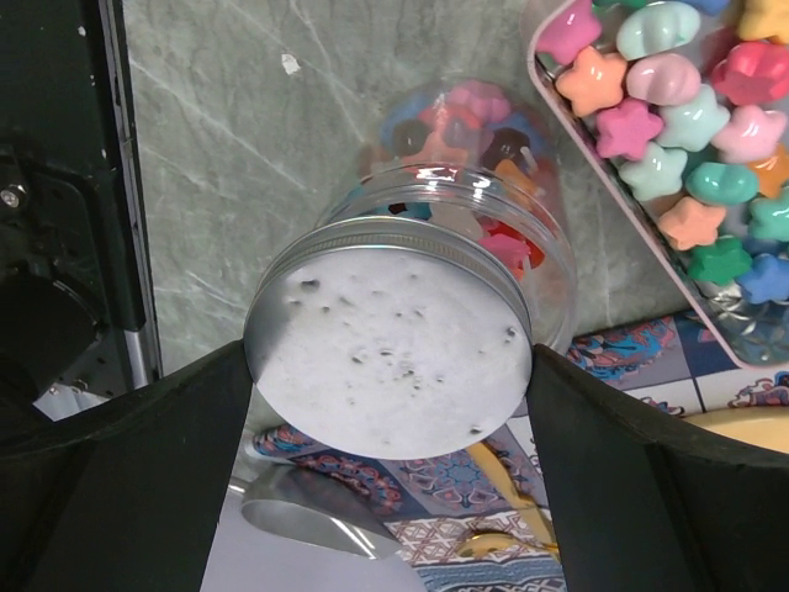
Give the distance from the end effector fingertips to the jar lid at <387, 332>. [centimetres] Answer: Something like 2.1 centimetres.
